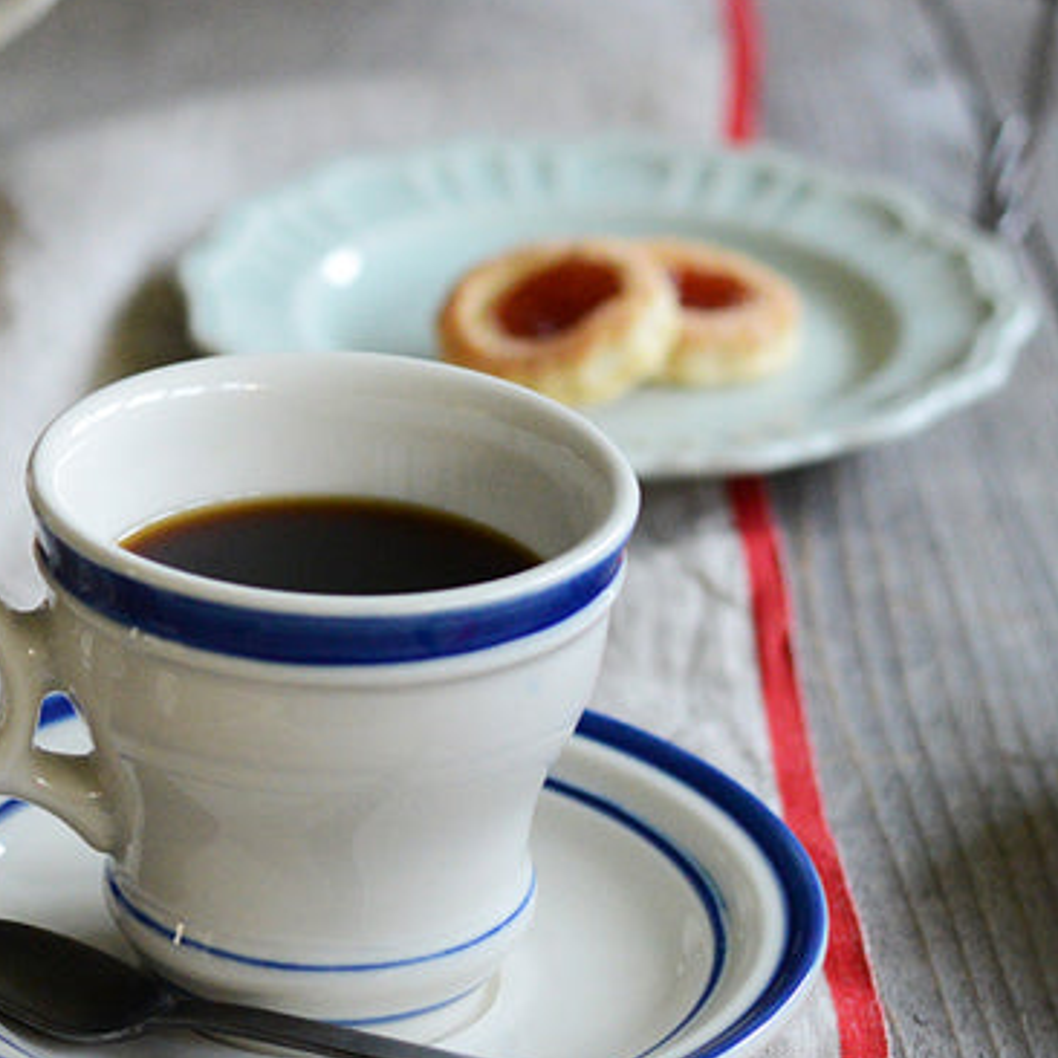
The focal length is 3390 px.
how far between the white ceramic cup located at (284,695) and the mint green scalloped plate located at (758,200)
Tell me briefly. Answer: Roughly 40.4 cm.
How long is it, the mint green scalloped plate? Tell me briefly. Answer: Somewhere around 18.7 cm.
Find which of the second dark metal spoon located at (145,1004) and the mint green scalloped plate lies farther from the camera. Answer in a sentence. Answer: My answer is the mint green scalloped plate.
